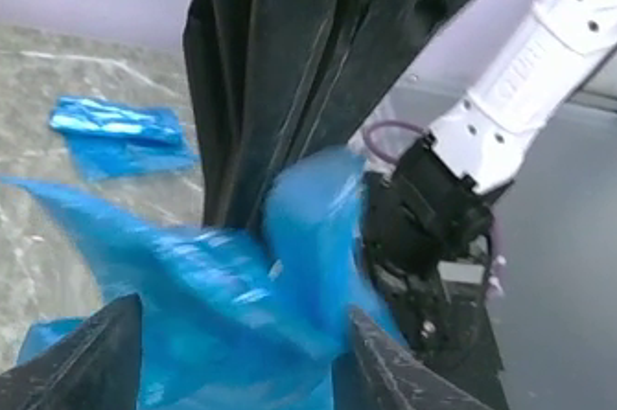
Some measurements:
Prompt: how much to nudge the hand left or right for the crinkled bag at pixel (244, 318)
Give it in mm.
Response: right 2 mm

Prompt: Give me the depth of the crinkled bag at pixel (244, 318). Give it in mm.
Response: 140 mm

